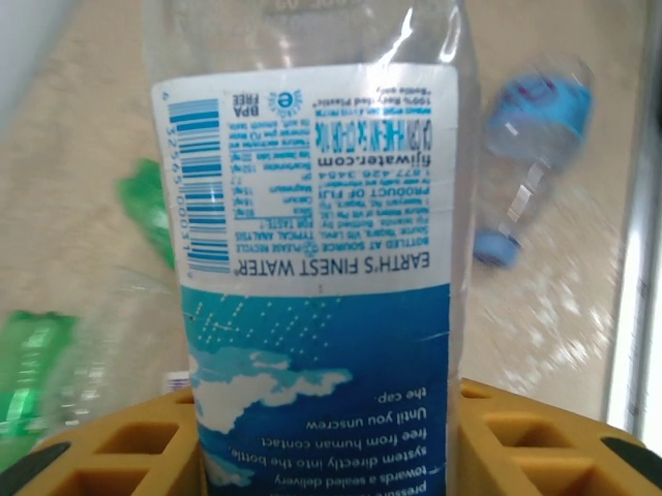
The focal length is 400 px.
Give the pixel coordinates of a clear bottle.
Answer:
(322, 258)

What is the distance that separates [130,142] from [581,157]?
17.67 inches

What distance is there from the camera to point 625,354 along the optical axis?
260 millimetres

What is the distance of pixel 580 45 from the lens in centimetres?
34.1

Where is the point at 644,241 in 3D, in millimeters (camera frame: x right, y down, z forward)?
(223, -3, 279)

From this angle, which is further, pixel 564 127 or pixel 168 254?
pixel 168 254

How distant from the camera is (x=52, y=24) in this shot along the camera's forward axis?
0.583 m

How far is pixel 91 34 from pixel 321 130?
655 millimetres

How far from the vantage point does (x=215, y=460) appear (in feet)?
0.196

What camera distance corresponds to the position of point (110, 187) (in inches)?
17.38

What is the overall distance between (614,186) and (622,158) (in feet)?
0.080

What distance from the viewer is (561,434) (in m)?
0.065

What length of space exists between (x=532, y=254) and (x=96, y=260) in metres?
0.406

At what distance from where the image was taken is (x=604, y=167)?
0.994ft

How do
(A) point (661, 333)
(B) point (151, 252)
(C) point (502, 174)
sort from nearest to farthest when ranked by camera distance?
(A) point (661, 333), (C) point (502, 174), (B) point (151, 252)

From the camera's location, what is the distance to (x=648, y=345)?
25.9 centimetres

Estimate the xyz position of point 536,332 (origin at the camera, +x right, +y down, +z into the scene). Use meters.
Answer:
(0.146, 0.061, 0.280)

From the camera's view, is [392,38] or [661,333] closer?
[392,38]
